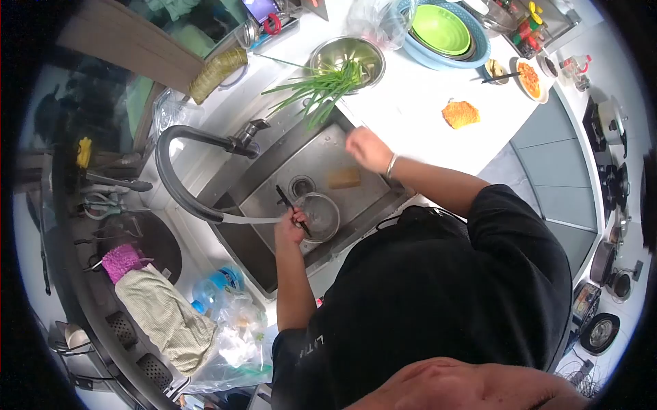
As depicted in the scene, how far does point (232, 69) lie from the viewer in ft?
1.337

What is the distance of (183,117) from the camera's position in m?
0.462

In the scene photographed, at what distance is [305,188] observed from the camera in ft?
2.831

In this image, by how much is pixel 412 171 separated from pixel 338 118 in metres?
0.437

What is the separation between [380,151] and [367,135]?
5.0 cm

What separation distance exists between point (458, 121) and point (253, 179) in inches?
30.60

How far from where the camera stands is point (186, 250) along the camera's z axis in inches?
23.31

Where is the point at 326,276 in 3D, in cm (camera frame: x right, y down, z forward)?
(-3.1, 21.6, 59.4)

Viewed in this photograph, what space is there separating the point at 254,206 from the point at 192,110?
18.94 inches

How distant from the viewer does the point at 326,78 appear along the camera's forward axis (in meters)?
0.464

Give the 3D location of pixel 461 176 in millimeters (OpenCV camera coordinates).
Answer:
(238, -50, 350)

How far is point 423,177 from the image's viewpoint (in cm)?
41.5

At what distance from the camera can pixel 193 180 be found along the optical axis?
2.002 feet

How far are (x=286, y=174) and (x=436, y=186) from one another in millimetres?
582

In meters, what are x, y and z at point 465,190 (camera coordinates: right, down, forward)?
(0.240, -0.023, 0.342)

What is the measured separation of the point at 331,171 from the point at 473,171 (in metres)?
0.506

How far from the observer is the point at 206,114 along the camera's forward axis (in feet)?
1.504

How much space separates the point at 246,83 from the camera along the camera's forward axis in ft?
1.509
